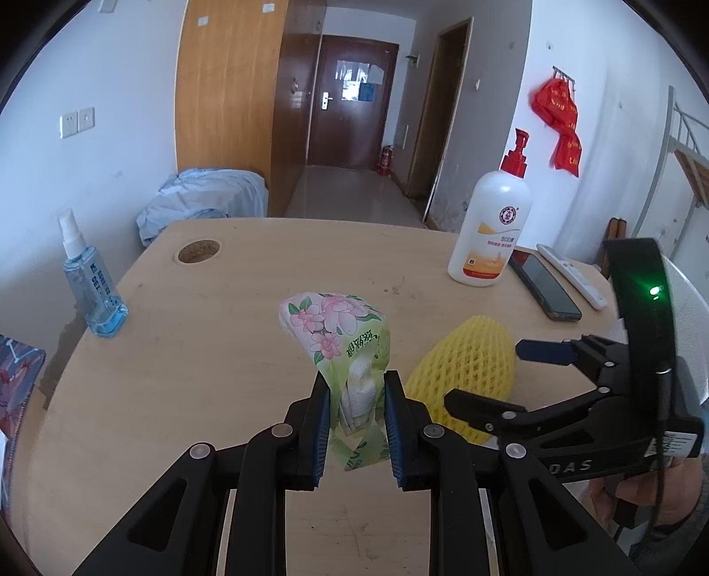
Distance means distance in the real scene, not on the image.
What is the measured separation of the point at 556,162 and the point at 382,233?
1613mm

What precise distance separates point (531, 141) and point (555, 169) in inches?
11.13

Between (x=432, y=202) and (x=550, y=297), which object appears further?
(x=432, y=202)

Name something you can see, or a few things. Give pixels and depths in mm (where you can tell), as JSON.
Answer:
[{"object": "blue spray bottle", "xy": [93, 283]}, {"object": "white remote", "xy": [571, 274], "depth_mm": 380}, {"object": "sleeve", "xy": [465, 368], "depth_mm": 177}, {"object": "wooden table", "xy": [266, 265], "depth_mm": 298}, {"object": "green floral tissue pack", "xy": [336, 336], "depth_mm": 110}]

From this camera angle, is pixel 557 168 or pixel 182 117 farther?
pixel 557 168

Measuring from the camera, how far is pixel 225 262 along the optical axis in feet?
0.96

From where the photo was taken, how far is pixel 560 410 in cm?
9.8

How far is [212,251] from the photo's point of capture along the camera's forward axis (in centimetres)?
30.9

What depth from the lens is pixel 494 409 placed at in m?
0.12

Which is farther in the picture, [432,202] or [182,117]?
[432,202]

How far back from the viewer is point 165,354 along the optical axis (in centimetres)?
18.9

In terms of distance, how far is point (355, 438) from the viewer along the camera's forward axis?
11.0 centimetres

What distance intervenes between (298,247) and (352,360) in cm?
25.9

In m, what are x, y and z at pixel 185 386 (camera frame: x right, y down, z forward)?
(-0.130, 0.059, 0.172)

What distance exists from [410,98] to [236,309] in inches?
140.15

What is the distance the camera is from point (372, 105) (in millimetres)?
2970

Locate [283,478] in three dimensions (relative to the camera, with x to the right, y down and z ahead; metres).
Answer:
(-0.021, 0.048, 0.065)

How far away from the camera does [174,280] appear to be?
259mm
